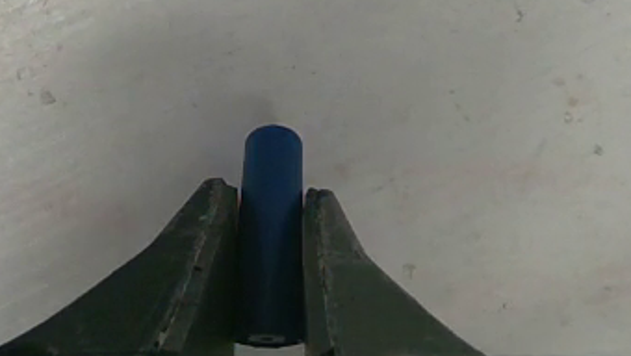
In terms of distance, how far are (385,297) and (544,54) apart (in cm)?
10.2

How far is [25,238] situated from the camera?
0.521ft

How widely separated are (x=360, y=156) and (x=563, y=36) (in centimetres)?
5.3

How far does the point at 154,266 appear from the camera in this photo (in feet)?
0.336

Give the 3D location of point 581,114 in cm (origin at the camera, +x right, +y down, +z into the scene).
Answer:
(6.0, -1.5, 18.1)

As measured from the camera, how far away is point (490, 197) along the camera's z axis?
0.590ft

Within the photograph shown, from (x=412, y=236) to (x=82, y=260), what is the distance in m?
0.070

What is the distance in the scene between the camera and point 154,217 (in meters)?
0.164

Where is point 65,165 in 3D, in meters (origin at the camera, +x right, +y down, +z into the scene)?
(-0.049, -0.003, 0.158)

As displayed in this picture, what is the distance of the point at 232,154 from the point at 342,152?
23mm

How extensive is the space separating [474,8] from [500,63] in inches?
0.53

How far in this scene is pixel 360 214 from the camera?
174mm

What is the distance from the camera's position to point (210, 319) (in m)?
0.088

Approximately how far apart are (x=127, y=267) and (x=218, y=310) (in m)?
0.014

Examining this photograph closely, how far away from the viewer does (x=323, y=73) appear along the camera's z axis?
16.6 cm

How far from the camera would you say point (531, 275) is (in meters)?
0.186

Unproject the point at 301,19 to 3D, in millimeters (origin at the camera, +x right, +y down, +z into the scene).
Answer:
(-3, -33, 163)

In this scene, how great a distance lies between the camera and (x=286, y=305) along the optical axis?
12.8cm
